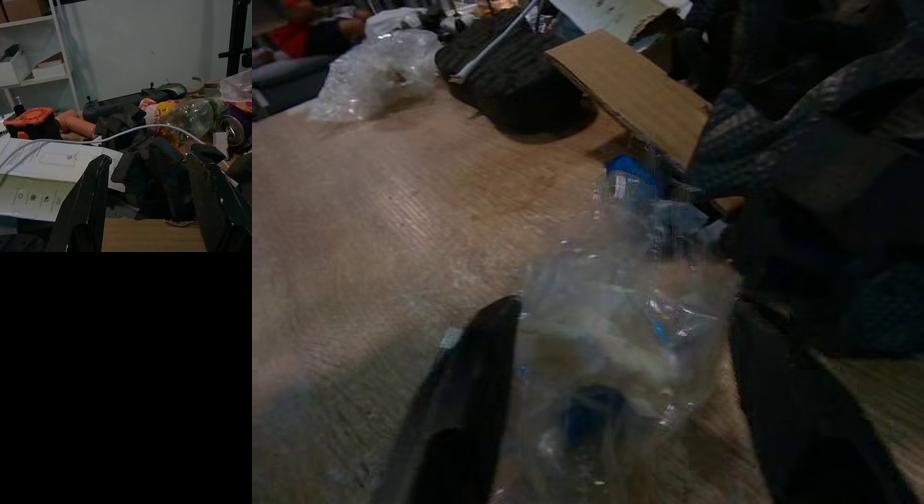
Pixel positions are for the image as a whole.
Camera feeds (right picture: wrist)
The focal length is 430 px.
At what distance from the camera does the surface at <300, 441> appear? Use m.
0.162 metres

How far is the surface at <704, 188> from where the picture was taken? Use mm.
138 millimetres

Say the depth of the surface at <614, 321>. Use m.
0.115 metres

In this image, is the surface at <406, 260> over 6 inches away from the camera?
Yep

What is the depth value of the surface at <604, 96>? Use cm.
21.6 centimetres

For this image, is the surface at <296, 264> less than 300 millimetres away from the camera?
Yep

